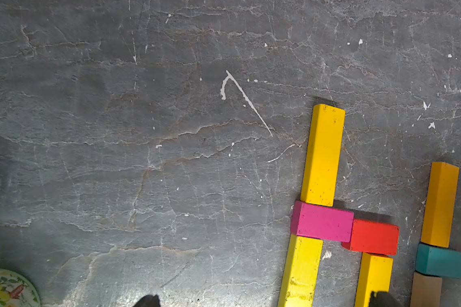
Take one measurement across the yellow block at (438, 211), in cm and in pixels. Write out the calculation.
Physical size ≈ 9.0 cm
Edge pixels: (434, 245), (446, 163)
Size in pixels = √((446 - 434)² + (245 - 163)²) = 83 px
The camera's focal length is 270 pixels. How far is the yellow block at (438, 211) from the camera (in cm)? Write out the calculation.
Distance from the camera = focal length × physical size / size in pixels = 270 × 9.0 / 83 = 29.3 cm
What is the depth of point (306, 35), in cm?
27.6
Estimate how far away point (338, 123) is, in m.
0.267
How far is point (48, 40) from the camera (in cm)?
20.3
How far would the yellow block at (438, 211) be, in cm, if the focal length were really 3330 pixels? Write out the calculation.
Distance from the camera = focal length × physical size / size in pixels = 3330 × 9.0 / 83 = 361.1 cm
